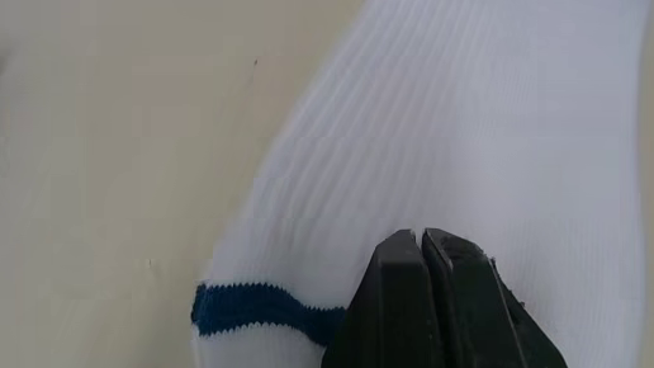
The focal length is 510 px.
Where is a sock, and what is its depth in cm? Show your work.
Pixel: (469, 112)
Endpoints: (255, 182), (639, 210)
Size in pixels = sqrt((639 - 255)**2 + (210 - 182)**2) = 385 px
Real size ~ 8.7 cm
Depth = focal length * real size / size in pixels = 510 * 8.7 / 385 = 11.5 cm
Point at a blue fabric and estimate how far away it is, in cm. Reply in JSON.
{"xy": [224, 306], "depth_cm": 9.1}
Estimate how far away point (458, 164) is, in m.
0.11
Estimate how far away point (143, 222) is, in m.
0.12
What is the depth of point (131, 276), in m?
0.11
